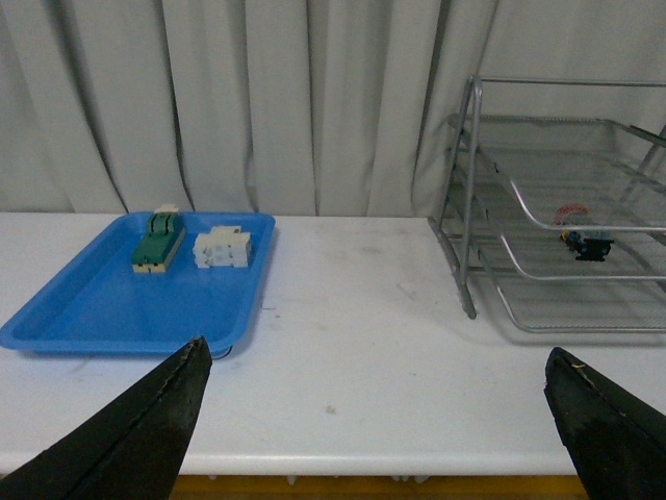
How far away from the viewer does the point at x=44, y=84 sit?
0.619 meters

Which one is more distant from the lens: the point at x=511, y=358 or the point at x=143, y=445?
the point at x=511, y=358

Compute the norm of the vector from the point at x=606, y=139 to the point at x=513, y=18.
0.261 meters

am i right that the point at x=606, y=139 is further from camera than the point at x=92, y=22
yes

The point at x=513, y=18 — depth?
0.578 meters

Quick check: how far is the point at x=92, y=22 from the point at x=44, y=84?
0.126 meters

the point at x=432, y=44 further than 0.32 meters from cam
yes

